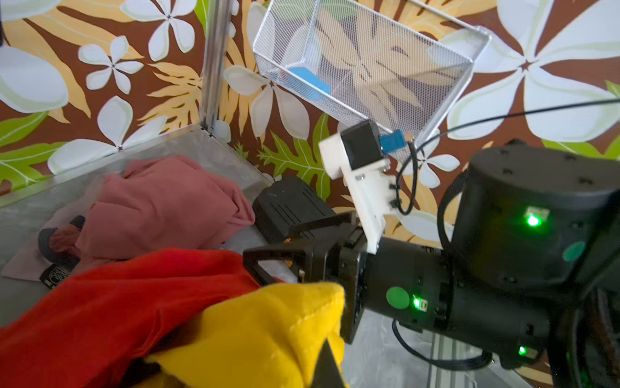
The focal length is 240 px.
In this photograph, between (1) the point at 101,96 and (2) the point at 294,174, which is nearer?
(1) the point at 101,96

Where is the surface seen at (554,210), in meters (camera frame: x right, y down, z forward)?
(0.108, 0.007, 0.110)

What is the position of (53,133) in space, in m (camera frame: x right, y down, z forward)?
(-0.423, -0.093, 0.370)

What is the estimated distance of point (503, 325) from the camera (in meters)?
0.151

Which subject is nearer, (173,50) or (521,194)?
(521,194)

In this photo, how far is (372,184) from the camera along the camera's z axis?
191 millimetres

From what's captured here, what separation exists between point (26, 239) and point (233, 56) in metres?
0.478

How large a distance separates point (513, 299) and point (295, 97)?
0.462 m

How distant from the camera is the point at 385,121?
431 millimetres

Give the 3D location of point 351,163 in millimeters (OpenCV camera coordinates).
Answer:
(32, -22, 187)

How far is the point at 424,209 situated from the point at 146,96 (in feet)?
1.975

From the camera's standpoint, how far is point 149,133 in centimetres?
53.0

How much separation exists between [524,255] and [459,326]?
0.064 m

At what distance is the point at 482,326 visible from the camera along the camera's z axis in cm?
15.5

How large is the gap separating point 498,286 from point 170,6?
57.3cm

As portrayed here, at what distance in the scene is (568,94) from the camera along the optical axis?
0.308 metres

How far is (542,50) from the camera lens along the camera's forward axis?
11.87 inches

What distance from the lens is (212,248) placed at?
39.1 cm

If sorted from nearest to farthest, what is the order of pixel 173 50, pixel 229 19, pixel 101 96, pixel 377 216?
1. pixel 377 216
2. pixel 101 96
3. pixel 173 50
4. pixel 229 19

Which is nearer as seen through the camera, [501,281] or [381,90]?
[501,281]

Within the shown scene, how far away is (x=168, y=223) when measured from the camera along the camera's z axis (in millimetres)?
351

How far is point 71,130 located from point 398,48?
559 mm

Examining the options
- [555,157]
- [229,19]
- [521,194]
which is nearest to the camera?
[521,194]
